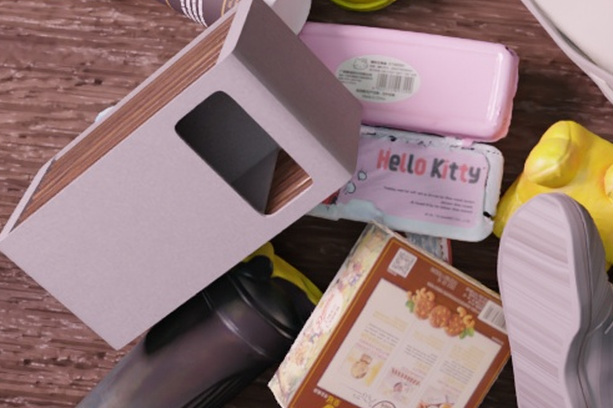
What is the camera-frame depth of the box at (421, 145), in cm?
87.0
